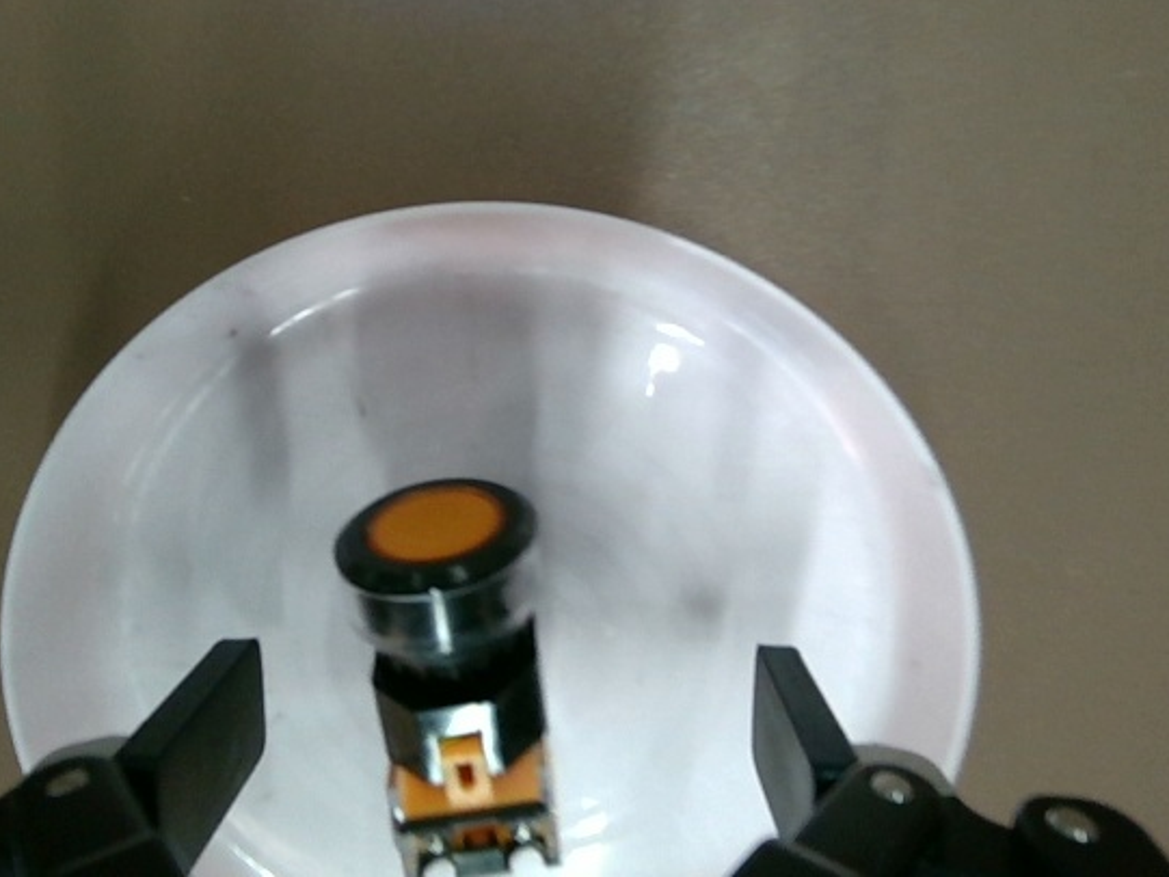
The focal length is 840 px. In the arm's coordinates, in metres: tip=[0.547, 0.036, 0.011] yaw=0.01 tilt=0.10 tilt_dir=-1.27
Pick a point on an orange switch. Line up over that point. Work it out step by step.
Orange switch: pixel (441, 659)
Where the gripper would land: (516, 666)
Offset right in the picture ≈ -0.012 m
Offset up in the picture ≈ 0.017 m
Picture right, in the arm's axes = (cos(yaw), sin(yaw)) = (cos(0.01), sin(0.01)) = (1.000, 0.010)
Picture up, in the arm's axes = (-sin(yaw), cos(yaw)) = (-0.010, 1.000)
Move = offset right · picture right + offset up · picture up = -0.012 · (1.000, 0.010) + 0.017 · (-0.010, 1.000) = (-0.012, 0.017) m
New position = tip + move = (0.547, 0.036) + (-0.012, 0.017) = (0.535, 0.053) m
Distance to move = √((-0.012)² + 0.017²) = 0.021 m
Lined up to begin with (within 0.02 m)? 0.021 ≥ 0.02, so no
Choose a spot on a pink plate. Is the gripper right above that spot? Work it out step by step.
Pink plate: pixel (740, 446)
Where the gripper would land: (516, 666)
Offset right in the picture ≈ 0.044 m
Offset up in the picture ≈ 0.042 m
Picture right, in the arm's axes = (cos(yaw), sin(yaw)) = (cos(0.01), sin(0.01)) = (1.000, 0.010)
Picture up, in the arm's axes = (-sin(yaw), cos(yaw)) = (-0.010, 1.000)
Move = offset right · picture right + offset up · picture up = 0.044 · (1.000, 0.010) + 0.042 · (-0.010, 1.000) = (0.044, 0.042) m
New position = tip + move = (0.547, 0.036) + (0.044, 0.042) = (0.591, 0.078) m
Distance to move = √(0.044² + 0.042²) = 0.061 m
Lined up (within 0.02 m)? 0.061 ≥ 0.02, so no
